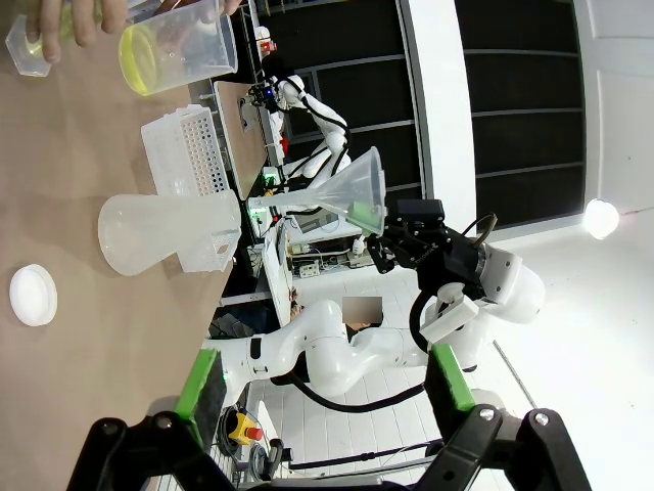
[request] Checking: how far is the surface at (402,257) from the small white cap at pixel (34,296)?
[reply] Taking depth into account, the surface at (402,257) and the small white cap at pixel (34,296) are 0.41 metres apart.
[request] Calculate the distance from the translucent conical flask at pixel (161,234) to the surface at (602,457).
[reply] Taking depth into account, the translucent conical flask at pixel (161,234) and the surface at (602,457) are 3.12 metres apart.
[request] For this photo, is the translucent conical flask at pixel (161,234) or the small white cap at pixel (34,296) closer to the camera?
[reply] Between the translucent conical flask at pixel (161,234) and the small white cap at pixel (34,296), the lens is nearest to the small white cap.
